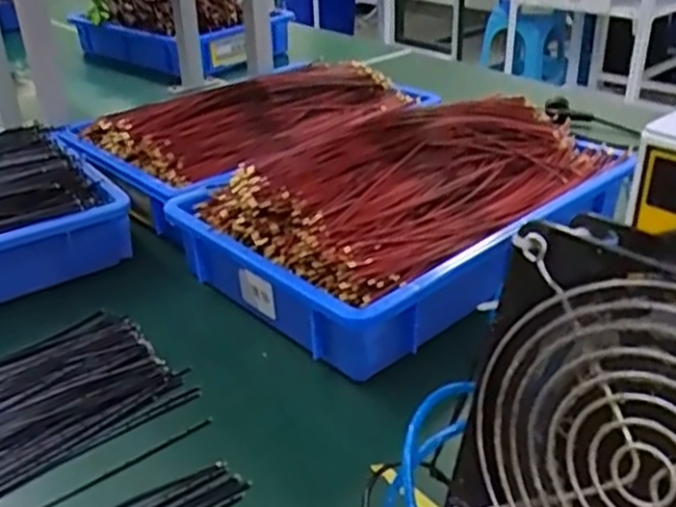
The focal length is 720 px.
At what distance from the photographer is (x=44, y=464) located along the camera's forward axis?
0.52m

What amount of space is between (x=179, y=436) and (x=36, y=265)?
26.0 centimetres

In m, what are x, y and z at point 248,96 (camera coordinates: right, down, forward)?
(-0.114, -0.201, 0.922)

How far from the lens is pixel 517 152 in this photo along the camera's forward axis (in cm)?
75.1

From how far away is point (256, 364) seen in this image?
0.63 metres

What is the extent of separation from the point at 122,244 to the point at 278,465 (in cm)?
33.7

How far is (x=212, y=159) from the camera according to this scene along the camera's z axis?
83.5 cm

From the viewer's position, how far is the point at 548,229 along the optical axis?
0.23 m

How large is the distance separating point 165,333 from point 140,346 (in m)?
0.04

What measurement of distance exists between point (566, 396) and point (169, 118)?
0.72 m

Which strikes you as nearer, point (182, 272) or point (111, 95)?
point (182, 272)

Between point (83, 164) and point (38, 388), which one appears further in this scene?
point (83, 164)

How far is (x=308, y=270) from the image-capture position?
611mm

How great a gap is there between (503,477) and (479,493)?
1.3 cm

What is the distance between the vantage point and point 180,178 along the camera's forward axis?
0.80m

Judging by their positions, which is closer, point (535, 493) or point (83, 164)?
point (535, 493)

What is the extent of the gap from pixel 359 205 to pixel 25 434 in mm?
324

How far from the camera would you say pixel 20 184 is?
0.71m

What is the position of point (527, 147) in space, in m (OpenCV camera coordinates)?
(0.200, -0.112, 0.761)

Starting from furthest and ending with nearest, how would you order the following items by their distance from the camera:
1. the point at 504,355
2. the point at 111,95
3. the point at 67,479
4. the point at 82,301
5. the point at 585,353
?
the point at 111,95 > the point at 82,301 > the point at 67,479 > the point at 504,355 > the point at 585,353

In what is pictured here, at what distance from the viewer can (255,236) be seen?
2.155 ft

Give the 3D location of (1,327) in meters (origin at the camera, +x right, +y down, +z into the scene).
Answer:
(-0.323, 0.071, 0.689)

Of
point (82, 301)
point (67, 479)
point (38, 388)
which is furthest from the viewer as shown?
point (82, 301)
